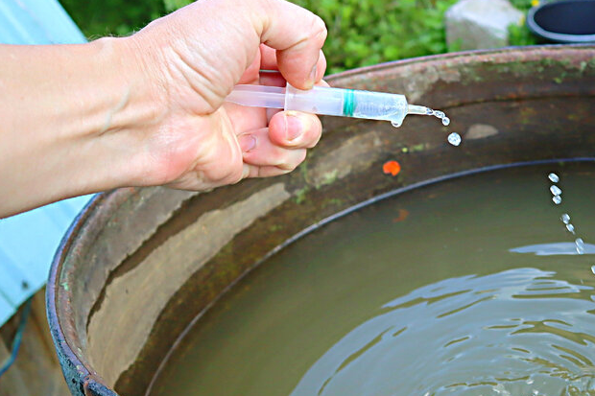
[INFO] camera depth of the black plastic bucket near x=588, y=21: 3.0 metres
[INFO] camera depth of the concrete block: 3.1 metres
[INFO] camera depth of the point at x=511, y=385: 1.8 metres
[INFO] camera depth of the point at x=243, y=348: 1.9 metres
[INFO] camera depth of the point at x=506, y=364: 1.8 metres
[INFO] camera depth of the point at x=1, y=278: 2.0 metres
[INFO] Distance (the point at x=511, y=385, the concrete block near x=481, y=22): 1.5 metres
